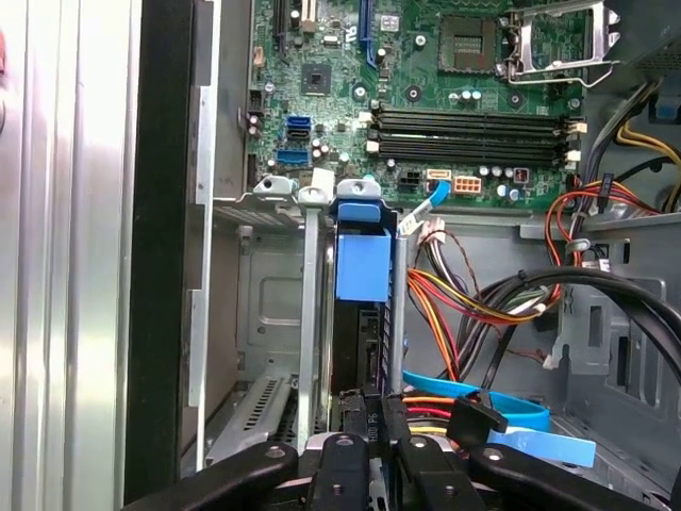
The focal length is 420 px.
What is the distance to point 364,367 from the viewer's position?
0.17m

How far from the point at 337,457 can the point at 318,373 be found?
0.242ft

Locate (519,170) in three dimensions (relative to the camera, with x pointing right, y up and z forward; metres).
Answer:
(0.129, 0.064, 0.301)

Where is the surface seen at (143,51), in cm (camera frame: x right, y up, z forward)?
(-7.1, 7.5, 15.0)

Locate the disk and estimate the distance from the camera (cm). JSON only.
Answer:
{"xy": [356, 352], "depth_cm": 17.2}

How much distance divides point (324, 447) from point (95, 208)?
0.971ft

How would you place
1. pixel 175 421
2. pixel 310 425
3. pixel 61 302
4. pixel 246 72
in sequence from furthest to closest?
pixel 61 302
pixel 246 72
pixel 310 425
pixel 175 421

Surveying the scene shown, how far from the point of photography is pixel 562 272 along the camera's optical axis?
9.91 inches

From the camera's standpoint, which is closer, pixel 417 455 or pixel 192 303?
pixel 417 455

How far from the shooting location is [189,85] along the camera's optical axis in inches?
5.92

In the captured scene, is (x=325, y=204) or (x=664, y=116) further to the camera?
(x=664, y=116)

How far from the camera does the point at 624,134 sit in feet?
0.92

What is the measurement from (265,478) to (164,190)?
0.338 ft

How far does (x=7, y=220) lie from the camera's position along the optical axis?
0.32 m

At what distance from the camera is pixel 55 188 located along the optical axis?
1.059 ft

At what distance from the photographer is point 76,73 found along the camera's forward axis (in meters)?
0.32

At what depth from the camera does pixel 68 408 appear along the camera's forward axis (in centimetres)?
32.5

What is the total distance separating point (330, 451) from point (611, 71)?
315mm

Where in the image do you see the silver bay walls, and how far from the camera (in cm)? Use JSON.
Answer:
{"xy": [310, 309], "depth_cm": 17.2}
